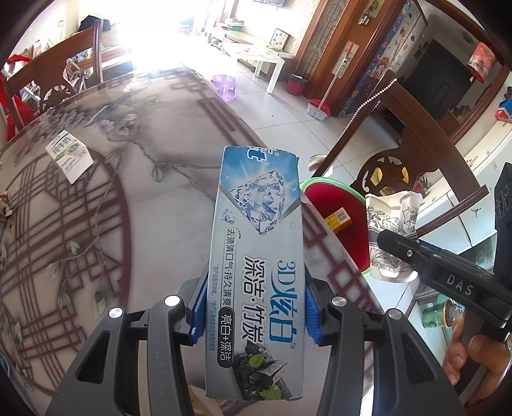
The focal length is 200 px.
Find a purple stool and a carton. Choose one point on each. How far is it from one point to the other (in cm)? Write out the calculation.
Purple stool: pixel (224, 84), depth: about 141.9 cm
Carton: pixel (255, 308), depth: about 8.3 cm
Gap in the image plane: about 121.0 cm
Depth gap = 141.9 - 8.3 = 133.6 cm
Straight-line distance = sqrt(gap in the image plane^2 + depth gap^2) = sqrt(121.0^2 + 133.6^2) = 180.2 cm
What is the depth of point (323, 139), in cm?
167.9
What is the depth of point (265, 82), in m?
2.01
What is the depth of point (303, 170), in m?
1.40
